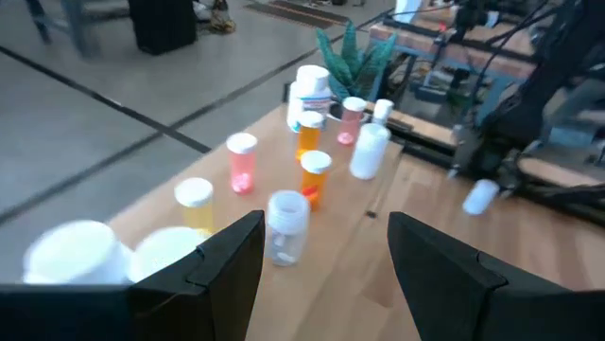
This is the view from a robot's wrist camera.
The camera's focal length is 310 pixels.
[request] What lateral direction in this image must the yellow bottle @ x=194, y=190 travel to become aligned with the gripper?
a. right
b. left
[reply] a. right
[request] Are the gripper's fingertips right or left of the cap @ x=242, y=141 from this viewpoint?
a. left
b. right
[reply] b. right
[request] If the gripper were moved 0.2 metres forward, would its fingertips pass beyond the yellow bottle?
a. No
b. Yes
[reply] b. Yes
